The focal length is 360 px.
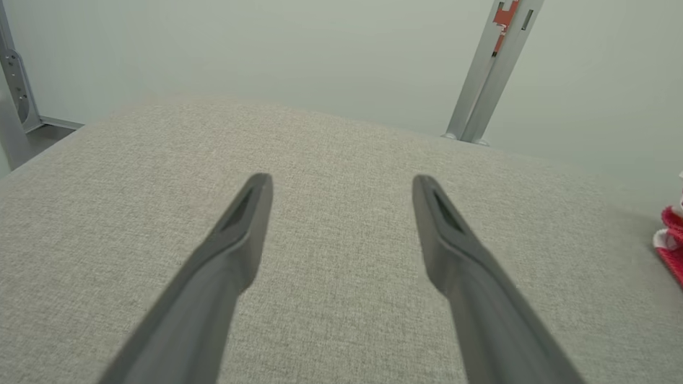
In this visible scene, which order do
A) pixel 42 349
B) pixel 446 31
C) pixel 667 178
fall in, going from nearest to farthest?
1. pixel 42 349
2. pixel 446 31
3. pixel 667 178

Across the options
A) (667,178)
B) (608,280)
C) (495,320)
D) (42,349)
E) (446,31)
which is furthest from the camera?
(667,178)

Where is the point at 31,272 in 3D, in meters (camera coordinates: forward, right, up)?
(0.204, -0.186, -0.049)

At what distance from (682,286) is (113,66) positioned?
96.3 centimetres

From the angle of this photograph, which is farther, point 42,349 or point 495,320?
point 42,349

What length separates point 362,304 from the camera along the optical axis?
0.723ft

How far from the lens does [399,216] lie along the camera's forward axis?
287 millimetres

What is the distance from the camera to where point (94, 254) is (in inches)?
8.66

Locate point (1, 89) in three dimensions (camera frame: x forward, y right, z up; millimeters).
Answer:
(579, -608, 181)

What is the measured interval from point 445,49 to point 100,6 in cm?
69.4

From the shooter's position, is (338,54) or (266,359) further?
(338,54)

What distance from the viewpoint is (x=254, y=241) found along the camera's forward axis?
86mm

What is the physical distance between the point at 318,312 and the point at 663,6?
0.763m

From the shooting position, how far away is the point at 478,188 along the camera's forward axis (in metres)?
0.340

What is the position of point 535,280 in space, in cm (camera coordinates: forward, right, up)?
(25.5, 13.7, -6.2)

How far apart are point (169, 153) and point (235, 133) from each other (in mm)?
68

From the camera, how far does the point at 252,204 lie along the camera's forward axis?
91 millimetres

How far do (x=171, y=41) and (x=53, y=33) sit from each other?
0.281 meters

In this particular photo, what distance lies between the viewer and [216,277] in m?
0.073

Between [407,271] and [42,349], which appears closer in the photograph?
[42,349]

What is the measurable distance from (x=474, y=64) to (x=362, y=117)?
0.787 ft

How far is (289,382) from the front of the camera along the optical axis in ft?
0.594

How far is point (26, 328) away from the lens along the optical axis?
0.587ft
